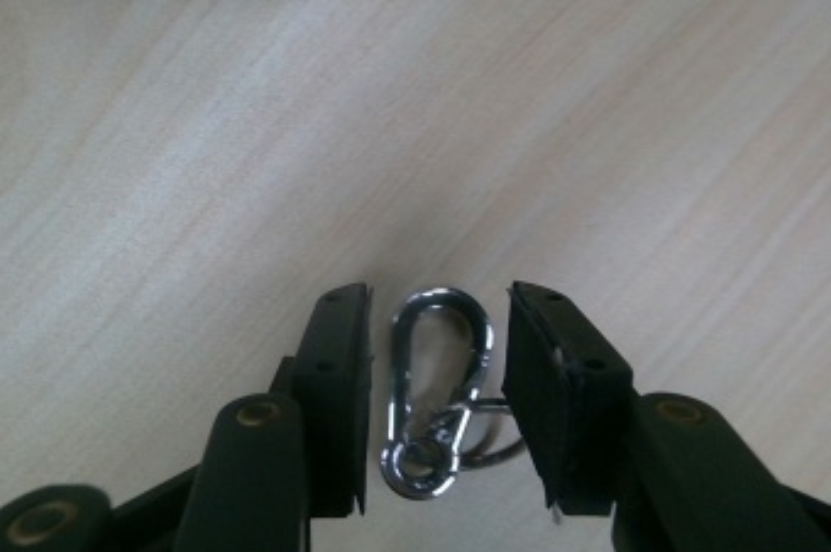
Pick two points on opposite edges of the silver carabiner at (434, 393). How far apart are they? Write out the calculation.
Physical size ≈ 4.4 cm
Edges: (409, 298), (456, 472)
Apparent size = √((456 - 409)² + (472 - 298)²) = 180 px
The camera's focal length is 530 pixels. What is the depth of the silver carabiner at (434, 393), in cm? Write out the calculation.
Distance = focal length × physical size / apparent size = 530 × 4.4 / 180 = 13.0 cm
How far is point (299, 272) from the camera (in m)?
0.119
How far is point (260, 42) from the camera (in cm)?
11.2
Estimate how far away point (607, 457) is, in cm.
7.6
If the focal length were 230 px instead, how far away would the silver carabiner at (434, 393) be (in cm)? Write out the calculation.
Distance = focal length × physical size / apparent size = 230 × 4.4 / 180 = 5.6 cm
